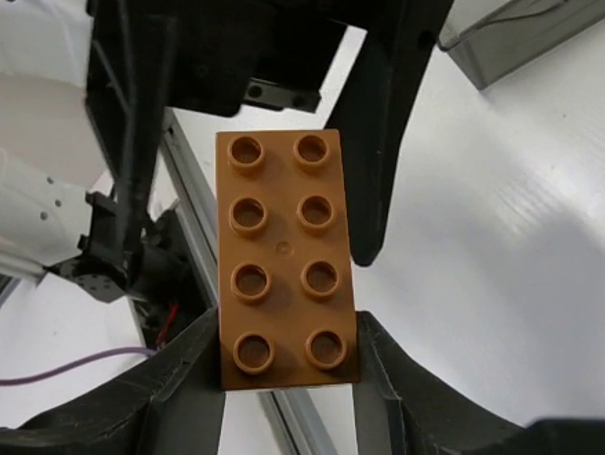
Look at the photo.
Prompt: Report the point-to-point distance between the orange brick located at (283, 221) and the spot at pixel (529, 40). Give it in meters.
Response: 0.349

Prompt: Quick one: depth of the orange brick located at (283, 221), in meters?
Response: 0.130

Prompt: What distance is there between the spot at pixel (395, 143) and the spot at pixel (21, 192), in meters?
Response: 0.365

